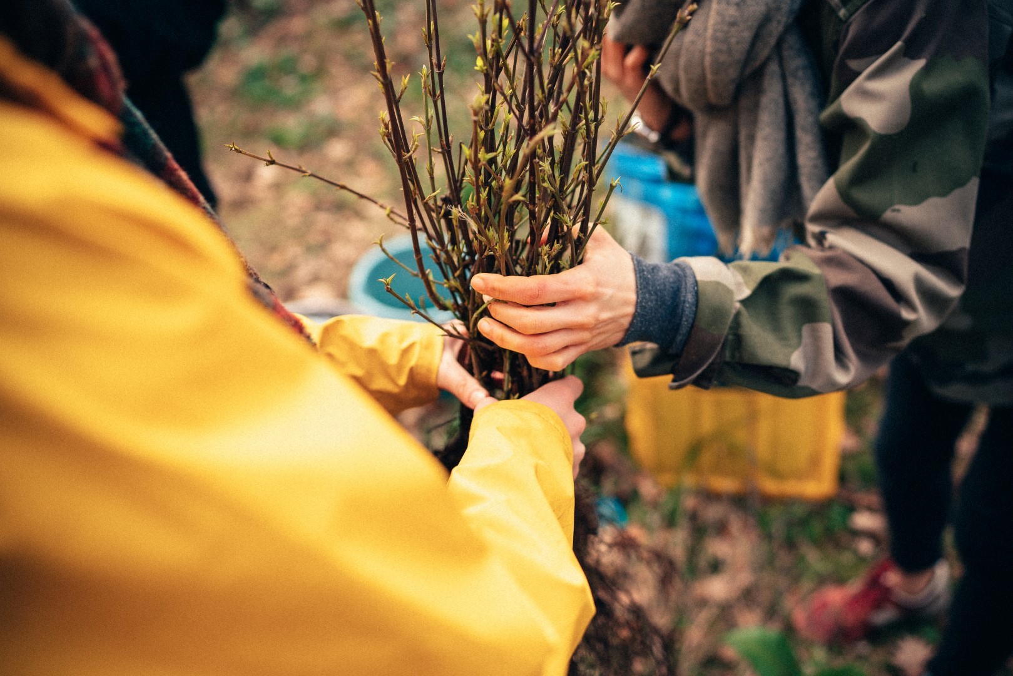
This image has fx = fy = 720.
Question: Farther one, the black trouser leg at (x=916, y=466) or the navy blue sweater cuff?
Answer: The black trouser leg

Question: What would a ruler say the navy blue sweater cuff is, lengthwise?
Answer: Around 84mm

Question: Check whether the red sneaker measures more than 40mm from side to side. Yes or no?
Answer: Yes

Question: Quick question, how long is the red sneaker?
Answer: Around 272mm

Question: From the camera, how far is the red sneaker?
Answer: Around 1212mm

